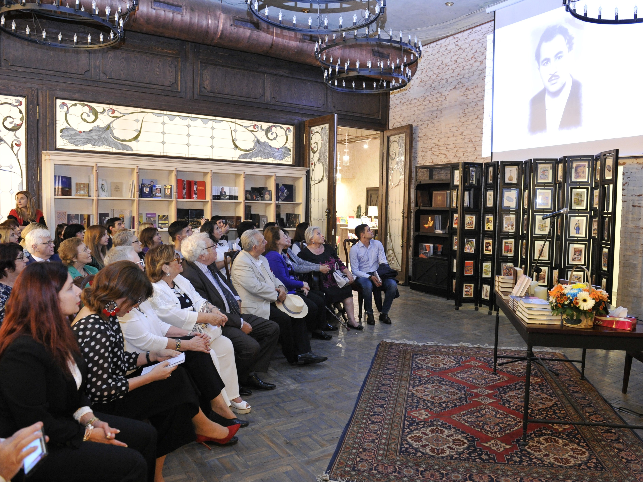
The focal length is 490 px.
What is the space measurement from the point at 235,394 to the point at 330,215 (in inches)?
223

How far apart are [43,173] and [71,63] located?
1.75 meters

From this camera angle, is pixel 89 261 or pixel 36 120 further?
pixel 36 120

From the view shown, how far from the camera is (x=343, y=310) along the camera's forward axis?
23.0 feet

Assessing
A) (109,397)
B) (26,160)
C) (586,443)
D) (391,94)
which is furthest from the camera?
(391,94)

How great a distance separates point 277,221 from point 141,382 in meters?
6.76

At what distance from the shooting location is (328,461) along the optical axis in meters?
3.10

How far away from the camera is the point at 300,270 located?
6248 mm

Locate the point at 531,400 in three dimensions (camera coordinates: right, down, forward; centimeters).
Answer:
(179, 136, 411)

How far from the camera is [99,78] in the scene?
7.82 meters

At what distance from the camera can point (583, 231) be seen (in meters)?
6.91

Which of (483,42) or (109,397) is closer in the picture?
(109,397)

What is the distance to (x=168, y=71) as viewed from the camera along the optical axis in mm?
8341

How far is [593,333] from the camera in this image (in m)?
3.30

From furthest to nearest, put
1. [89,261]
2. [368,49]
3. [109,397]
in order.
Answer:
[368,49], [89,261], [109,397]

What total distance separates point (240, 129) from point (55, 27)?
3.21m

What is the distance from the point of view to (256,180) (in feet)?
30.9

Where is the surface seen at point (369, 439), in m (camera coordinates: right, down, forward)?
(0.34, 1.39, 3.40)

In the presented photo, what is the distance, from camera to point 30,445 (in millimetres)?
1644

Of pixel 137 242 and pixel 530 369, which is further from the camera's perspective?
pixel 137 242

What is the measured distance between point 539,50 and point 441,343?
5357 mm

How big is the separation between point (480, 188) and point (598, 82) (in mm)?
2344

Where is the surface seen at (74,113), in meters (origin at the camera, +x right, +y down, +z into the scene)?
(-3.83, -1.97, 7.67)
